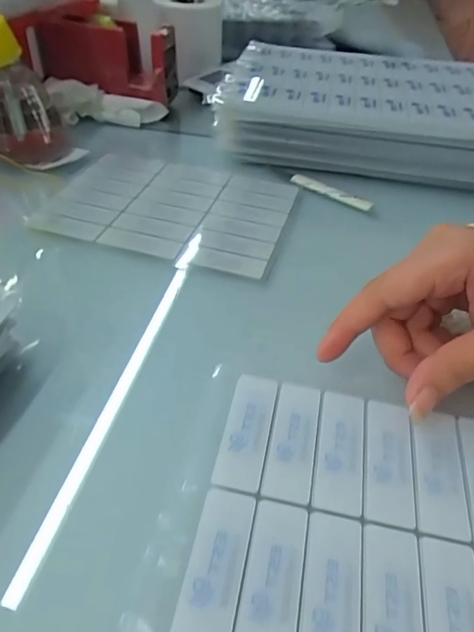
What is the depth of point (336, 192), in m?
0.376
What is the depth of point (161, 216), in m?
0.360
